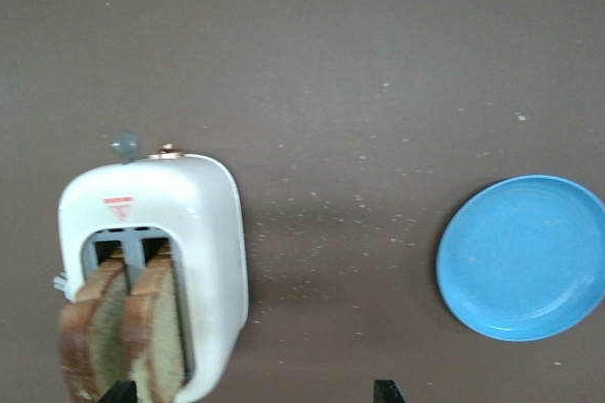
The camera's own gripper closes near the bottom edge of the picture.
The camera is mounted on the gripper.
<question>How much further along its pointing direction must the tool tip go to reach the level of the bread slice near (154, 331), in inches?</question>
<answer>4.6 inches.</answer>
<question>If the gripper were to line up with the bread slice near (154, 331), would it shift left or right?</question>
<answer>Left.</answer>
